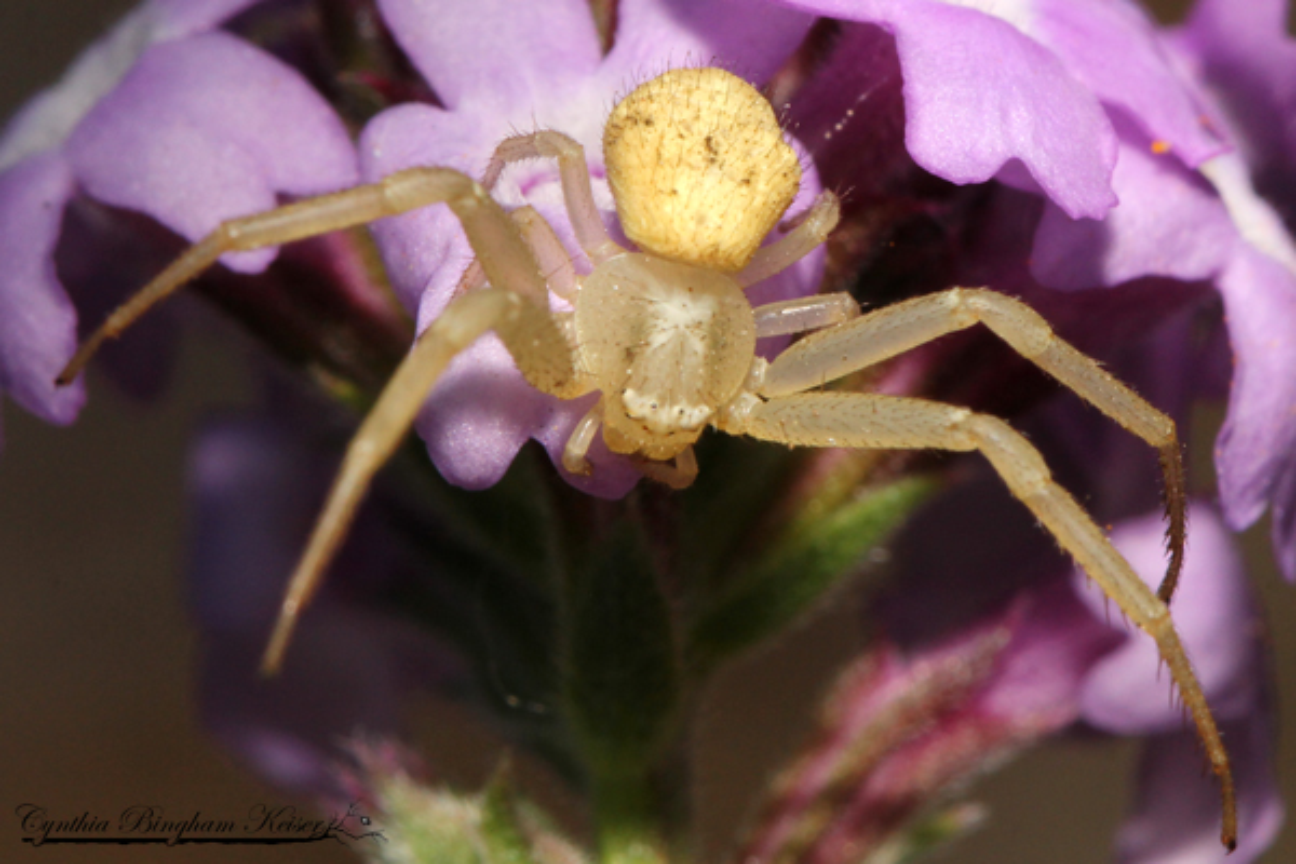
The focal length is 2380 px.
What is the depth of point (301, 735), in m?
0.045
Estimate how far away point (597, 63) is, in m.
0.035
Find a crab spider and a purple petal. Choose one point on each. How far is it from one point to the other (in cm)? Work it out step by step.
Crab spider: at (698, 329), depth ≈ 3.5 cm
Purple petal: at (210, 139), depth ≈ 3.4 cm
Gap in the image plane ≈ 0.8 cm
Depth gap = 3.5 - 3.4 = 0.1 cm
Distance = √(gap in the image plane² + depth gap²) = √(0.8² + 0.1²) = 0.8 cm
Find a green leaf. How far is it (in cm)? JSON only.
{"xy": [798, 571], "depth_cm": 3.8}
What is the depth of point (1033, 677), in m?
0.042
